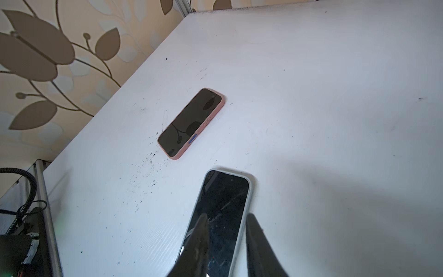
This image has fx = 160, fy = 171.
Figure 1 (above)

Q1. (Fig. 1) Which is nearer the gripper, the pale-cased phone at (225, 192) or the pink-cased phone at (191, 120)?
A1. pale-cased phone

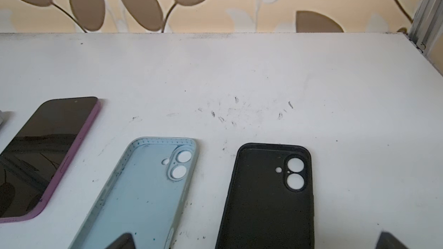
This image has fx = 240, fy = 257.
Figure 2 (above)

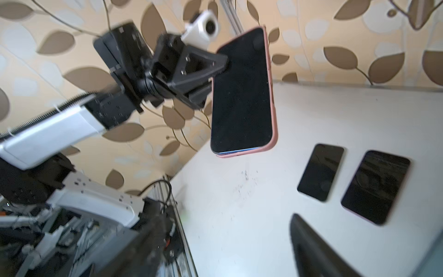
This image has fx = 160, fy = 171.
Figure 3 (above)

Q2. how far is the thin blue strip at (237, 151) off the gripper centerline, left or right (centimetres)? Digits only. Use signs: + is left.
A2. -1.2

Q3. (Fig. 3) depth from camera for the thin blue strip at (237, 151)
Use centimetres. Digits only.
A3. 15.5

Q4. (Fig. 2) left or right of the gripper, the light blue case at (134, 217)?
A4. left

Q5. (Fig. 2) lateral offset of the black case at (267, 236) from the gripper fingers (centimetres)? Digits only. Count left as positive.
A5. -1.1

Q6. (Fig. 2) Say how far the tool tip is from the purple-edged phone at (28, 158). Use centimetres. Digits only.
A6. 27.2

